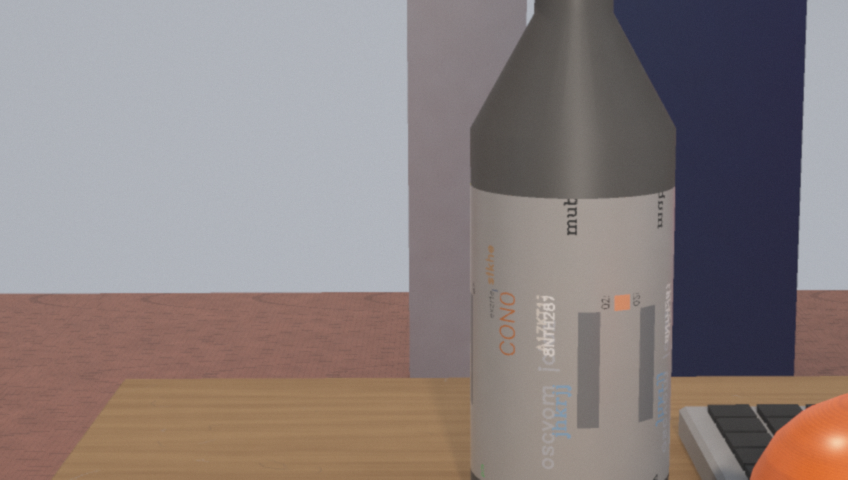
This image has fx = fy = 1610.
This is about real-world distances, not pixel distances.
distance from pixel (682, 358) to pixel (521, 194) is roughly 3.198 m
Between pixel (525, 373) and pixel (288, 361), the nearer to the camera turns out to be pixel (525, 373).
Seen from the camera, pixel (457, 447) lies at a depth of 0.628 m.
